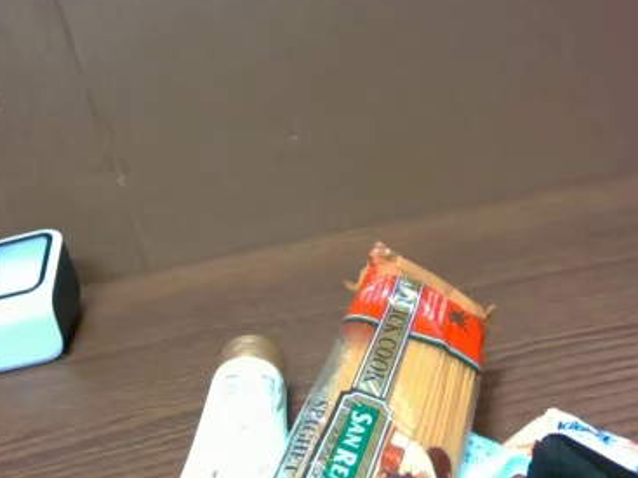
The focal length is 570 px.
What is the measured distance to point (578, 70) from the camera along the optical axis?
0.59m

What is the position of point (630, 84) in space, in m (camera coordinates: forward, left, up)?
(0.597, -0.303, 0.151)

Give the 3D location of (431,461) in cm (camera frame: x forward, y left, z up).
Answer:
(25.9, -5.1, -10.1)

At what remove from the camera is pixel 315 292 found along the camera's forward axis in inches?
20.49

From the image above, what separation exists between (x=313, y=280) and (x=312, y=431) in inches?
11.18

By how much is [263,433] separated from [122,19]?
421 mm

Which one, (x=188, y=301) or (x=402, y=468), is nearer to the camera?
(x=402, y=468)

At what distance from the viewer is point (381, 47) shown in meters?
0.56

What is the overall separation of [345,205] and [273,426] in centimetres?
34.2

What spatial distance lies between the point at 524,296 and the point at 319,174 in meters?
0.25

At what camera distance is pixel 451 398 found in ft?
0.96

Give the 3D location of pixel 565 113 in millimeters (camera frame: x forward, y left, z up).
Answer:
(604, -246, 125)

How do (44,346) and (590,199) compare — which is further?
(590,199)

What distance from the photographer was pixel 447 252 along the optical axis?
0.55 m

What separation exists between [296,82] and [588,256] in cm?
30.8

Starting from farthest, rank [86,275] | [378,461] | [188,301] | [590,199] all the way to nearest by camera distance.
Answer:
[86,275]
[590,199]
[188,301]
[378,461]

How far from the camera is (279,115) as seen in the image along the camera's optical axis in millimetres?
581

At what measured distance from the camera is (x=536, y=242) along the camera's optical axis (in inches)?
20.98

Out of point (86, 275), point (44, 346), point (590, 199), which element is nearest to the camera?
point (44, 346)

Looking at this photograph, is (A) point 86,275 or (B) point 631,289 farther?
(A) point 86,275

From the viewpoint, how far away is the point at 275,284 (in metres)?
0.55

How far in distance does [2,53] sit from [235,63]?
23.4 centimetres

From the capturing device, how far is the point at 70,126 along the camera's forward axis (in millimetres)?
569
